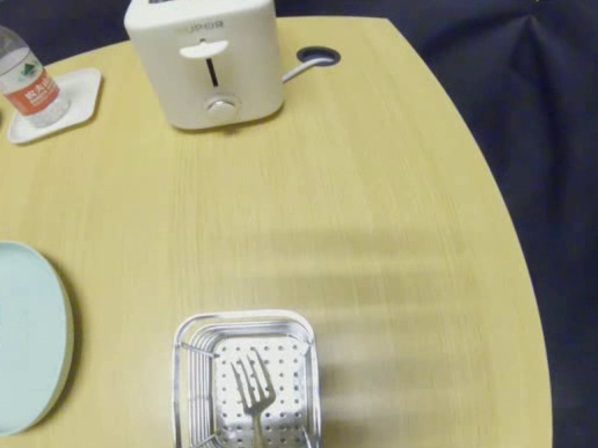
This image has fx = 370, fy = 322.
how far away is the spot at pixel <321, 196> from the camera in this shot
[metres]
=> 0.345 m
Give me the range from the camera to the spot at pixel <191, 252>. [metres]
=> 0.315 m
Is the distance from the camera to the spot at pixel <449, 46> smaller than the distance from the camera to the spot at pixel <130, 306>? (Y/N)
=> N
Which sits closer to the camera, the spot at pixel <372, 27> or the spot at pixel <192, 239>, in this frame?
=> the spot at pixel <192, 239>
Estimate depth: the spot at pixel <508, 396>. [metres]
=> 0.248 m
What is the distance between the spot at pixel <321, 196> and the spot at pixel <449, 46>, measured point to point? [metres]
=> 0.577 m
